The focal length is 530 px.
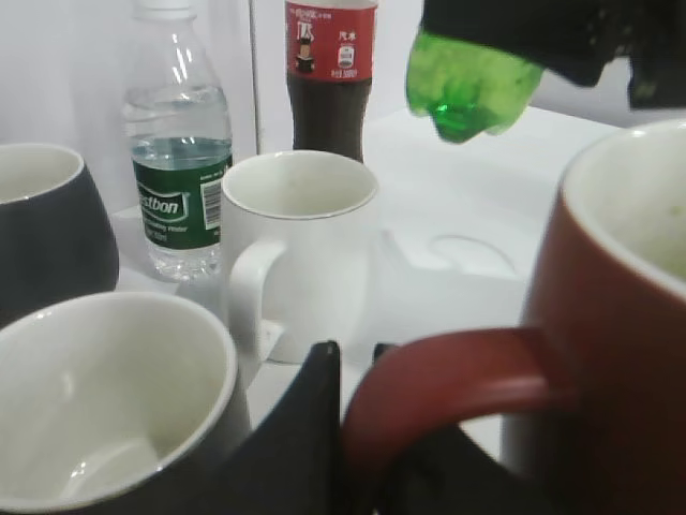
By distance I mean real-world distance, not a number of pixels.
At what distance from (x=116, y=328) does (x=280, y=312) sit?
0.282 ft

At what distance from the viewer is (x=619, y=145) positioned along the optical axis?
0.294ft

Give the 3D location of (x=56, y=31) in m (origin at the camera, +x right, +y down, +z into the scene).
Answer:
(-0.183, -0.132, 0.339)

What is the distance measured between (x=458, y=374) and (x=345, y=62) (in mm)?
309

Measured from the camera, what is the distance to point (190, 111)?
29.5cm

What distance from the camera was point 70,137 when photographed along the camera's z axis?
37.1 cm

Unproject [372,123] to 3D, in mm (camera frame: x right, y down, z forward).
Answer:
(35, -136, 620)

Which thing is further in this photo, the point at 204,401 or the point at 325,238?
the point at 325,238

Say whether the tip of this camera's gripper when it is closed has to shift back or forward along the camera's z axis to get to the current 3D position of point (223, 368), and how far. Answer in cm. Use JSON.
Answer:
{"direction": "forward", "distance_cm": 4.1}

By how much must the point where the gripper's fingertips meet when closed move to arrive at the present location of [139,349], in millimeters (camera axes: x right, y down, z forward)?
(-76, 4, 72)

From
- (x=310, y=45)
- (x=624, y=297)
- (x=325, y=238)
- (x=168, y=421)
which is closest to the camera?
(x=624, y=297)

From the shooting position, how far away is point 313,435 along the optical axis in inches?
3.15

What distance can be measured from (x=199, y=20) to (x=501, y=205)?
285 mm

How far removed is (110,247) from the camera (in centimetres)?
30.1

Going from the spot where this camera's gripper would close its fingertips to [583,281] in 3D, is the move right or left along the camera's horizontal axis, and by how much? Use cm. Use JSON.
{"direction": "right", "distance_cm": 2.8}

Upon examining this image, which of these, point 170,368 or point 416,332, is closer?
point 170,368

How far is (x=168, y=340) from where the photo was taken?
186mm

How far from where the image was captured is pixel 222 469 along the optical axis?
7.1 centimetres

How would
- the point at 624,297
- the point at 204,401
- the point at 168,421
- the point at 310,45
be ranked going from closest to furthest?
the point at 624,297
the point at 204,401
the point at 168,421
the point at 310,45

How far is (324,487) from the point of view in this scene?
6.7 cm

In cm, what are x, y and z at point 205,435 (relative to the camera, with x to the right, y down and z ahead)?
(-3.6, 5.1, 13.8)

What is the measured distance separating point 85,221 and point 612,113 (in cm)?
63.7

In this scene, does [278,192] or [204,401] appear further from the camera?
[278,192]

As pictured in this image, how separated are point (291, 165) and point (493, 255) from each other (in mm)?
163

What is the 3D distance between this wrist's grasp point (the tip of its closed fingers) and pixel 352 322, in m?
0.157

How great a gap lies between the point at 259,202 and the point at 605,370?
249 millimetres

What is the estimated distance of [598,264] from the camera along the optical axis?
0.216ft
